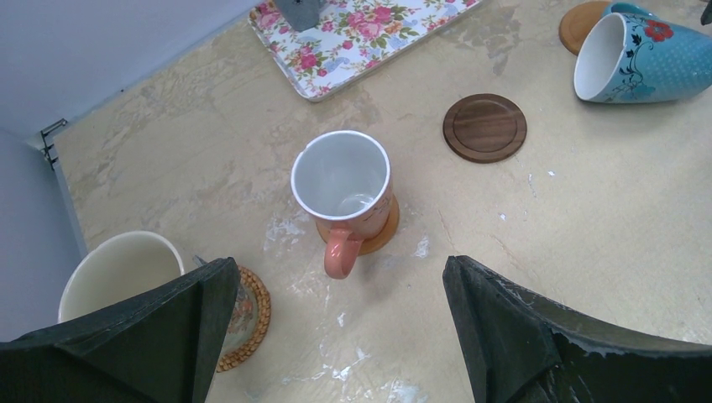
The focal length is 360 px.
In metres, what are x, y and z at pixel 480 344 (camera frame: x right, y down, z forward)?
(0.038, 0.044, 0.114)

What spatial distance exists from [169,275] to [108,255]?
0.170ft

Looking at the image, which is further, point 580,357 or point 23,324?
point 23,324

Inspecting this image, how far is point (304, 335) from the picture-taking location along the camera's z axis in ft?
1.158

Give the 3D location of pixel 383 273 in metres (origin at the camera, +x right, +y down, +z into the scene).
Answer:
(0.022, 0.069, 0.364)

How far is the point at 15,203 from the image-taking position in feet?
1.441

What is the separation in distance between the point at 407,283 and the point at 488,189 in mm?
130

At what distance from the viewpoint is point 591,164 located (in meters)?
0.370

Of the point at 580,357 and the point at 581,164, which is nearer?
the point at 580,357

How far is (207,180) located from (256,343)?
0.681ft

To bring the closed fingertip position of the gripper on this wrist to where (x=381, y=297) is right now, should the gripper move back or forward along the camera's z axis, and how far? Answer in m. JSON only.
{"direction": "forward", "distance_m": 0.206}

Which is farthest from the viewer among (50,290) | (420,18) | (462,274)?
(420,18)

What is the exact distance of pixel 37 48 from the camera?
1.531 feet

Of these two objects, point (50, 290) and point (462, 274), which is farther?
point (50, 290)

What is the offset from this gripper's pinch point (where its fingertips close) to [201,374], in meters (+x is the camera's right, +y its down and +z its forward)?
(-0.044, 0.031, -0.031)

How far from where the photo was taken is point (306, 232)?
39.6 cm

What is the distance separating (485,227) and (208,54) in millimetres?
463

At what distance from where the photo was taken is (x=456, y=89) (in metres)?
0.433

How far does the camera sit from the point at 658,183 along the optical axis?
0.351m

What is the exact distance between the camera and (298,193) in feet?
0.949

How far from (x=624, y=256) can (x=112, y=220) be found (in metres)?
0.568

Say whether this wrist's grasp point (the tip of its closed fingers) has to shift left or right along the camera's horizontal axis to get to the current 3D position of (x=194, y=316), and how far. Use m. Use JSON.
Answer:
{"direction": "left", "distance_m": 0.044}

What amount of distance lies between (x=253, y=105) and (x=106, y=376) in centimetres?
44.7

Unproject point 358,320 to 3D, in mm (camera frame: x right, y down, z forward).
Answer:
(-2, 112, 350)

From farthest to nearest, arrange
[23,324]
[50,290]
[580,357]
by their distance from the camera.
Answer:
[50,290] → [23,324] → [580,357]

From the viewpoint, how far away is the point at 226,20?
56.9 cm

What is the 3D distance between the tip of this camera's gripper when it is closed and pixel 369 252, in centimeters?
22.4
